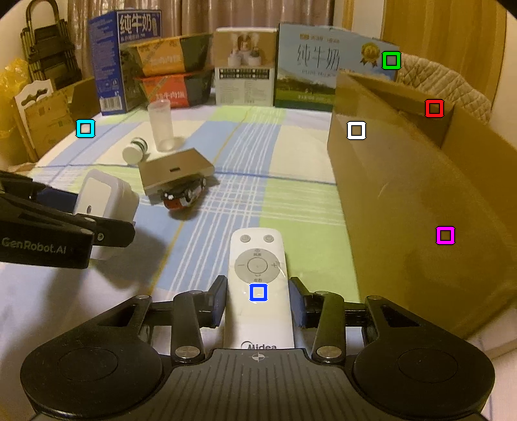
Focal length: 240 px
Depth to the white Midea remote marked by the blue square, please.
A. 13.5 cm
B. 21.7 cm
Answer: A
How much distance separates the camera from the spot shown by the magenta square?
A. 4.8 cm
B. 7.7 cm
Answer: B
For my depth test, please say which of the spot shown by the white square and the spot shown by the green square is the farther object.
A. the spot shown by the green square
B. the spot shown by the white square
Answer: A
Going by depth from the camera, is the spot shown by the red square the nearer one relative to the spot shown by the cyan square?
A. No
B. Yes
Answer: B
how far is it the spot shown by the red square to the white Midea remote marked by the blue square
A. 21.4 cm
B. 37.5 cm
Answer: B
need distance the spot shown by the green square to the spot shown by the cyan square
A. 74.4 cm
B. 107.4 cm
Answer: A
